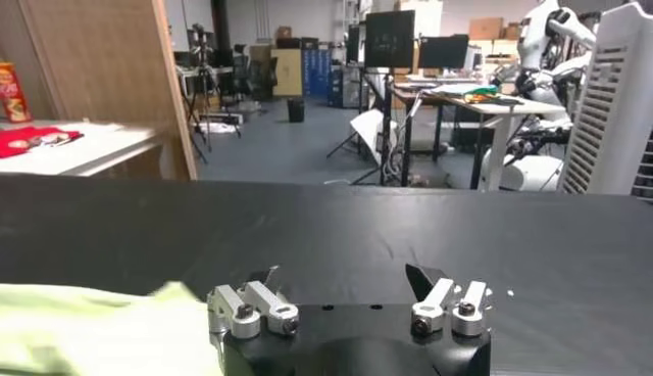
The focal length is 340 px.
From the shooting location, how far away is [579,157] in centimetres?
115.4

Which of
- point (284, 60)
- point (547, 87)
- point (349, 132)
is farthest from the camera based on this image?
point (284, 60)

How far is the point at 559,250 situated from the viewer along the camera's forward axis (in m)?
0.412

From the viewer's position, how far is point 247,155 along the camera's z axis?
3.661 m

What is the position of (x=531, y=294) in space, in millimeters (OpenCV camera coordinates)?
(208, 104, 342)

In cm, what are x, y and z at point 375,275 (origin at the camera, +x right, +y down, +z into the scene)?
(5.4, 9.1, 37.6)

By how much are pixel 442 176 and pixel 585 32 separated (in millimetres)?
1364

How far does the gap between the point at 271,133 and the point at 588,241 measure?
173.70 inches

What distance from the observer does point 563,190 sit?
1270mm

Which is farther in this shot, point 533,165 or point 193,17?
point 193,17

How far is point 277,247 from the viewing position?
0.431 metres

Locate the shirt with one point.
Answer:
(93, 332)

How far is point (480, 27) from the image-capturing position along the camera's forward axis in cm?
615.6

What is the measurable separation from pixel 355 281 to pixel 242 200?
27.3 centimetres

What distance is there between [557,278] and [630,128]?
0.826m

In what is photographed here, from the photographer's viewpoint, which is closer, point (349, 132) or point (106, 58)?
point (106, 58)

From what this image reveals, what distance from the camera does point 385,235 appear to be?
453mm

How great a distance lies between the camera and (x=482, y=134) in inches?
85.52
